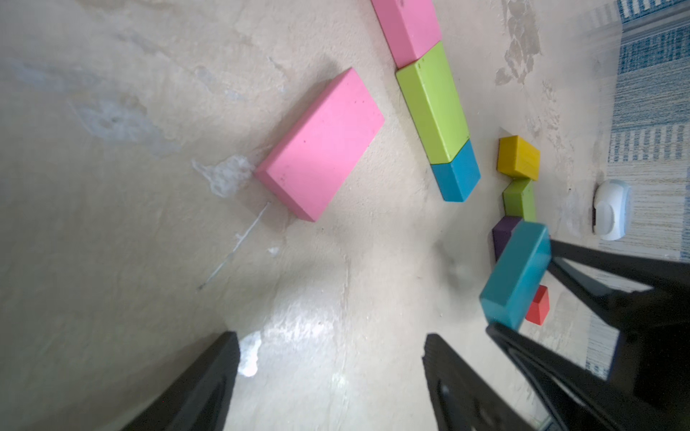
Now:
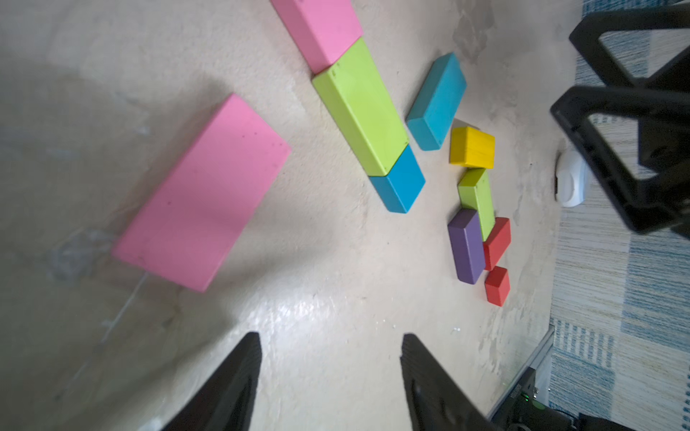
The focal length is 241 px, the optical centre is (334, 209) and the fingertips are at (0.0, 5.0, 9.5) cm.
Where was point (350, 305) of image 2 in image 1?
[407, 281]
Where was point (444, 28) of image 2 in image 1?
[498, 48]
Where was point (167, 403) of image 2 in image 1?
[267, 321]
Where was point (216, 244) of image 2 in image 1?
[327, 185]
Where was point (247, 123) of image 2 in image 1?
[359, 92]
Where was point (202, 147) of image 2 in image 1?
[329, 103]
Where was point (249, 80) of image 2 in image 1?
[353, 65]
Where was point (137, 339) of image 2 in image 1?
[255, 256]
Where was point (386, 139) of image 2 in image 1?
[452, 130]
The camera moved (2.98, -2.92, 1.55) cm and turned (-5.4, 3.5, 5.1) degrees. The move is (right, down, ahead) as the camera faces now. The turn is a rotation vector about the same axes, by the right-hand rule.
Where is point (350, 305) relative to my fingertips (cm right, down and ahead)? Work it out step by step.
Same point in image 1: (407, 281)
Lens distortion: small
Without the rotation = (407, 281) rotated by (5.4, -3.5, -5.1) degrees = (395, 250)
Parallax in y = 250 - 305 = -55 px
Pixels from centre = 250 - 209 = 41 px
Depth = (focal length × move down - pixels from centre × move ahead) / parallax = (241 × (-2.92) - 41 × 1.55) / (-55) = (-703.72 - 63.55) / (-55) = -767.27 / (-55) = 14.0 cm
Right of the camera ≈ 0.9 cm
Down from the camera ≈ 5.2 cm
Offset = (right, down, depth) - fingertips = (0.9, 5.2, 14.0) - (0.0, 5.0, 9.5) = (0.9, 0.2, 4.5) cm
Would the fingertips close on that exact spot? no
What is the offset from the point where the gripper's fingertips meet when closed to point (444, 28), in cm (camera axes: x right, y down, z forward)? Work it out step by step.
Same point in image 1: (498, 48)
Lens distortion: small
Without the rotation = (498, 48) rotated by (5.4, -3.5, -5.1) degrees = (472, 6)
Parallax in x = 472 - 444 = 28 px
Pixels from centre = 472 - 334 = 138 px
Depth = (focal length × move right - pixels from centre × move ahead) / parallax = (241 × 2.98 - 138 × 1.55) / 28 = (718.18 - 213.9) / 28 = 504.28 / 28 = 18.0 cm
Right of the camera ≈ 8.3 cm
Down from the camera ≈ -12.7 cm
Offset = (right, down, depth) - fingertips = (8.3, -12.7, 18.0) - (0.0, 5.0, 9.5) = (8.3, -17.7, 8.5) cm
Would the fingertips close on that exact spot? no
